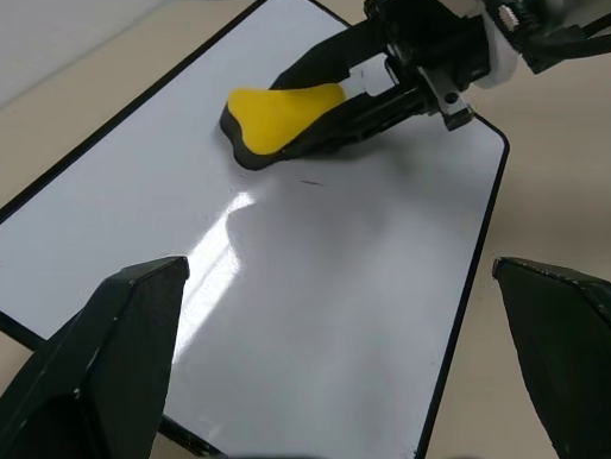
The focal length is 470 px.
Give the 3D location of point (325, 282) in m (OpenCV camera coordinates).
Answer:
(0.009, 0.025, 0.217)

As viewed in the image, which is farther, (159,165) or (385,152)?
(385,152)

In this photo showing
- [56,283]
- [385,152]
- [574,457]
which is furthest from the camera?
[385,152]

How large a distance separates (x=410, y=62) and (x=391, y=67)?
0.027 meters

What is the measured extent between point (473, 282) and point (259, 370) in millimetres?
136

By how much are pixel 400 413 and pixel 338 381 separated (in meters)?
0.031

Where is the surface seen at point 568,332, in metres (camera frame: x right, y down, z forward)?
(0.044, 0.017, 0.077)

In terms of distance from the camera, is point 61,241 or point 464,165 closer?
point 61,241

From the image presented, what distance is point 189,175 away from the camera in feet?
0.714

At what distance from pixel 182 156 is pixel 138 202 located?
34mm

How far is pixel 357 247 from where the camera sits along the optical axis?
23.4 cm

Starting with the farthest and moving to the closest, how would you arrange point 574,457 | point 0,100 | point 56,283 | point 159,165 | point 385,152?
1. point 0,100
2. point 385,152
3. point 159,165
4. point 56,283
5. point 574,457

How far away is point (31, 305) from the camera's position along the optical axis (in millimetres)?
162

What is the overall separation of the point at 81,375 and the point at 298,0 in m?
0.307

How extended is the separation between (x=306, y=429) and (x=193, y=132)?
14.6 cm

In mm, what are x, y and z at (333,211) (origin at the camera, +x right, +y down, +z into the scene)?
(14, -9, 240)

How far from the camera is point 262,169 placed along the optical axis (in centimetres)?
23.6

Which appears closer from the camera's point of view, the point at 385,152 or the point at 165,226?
the point at 165,226

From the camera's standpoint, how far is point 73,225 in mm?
184

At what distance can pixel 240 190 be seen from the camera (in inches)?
8.83

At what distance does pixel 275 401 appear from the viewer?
18.2cm

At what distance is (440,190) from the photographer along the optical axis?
0.902ft

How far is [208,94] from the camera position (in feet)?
0.804
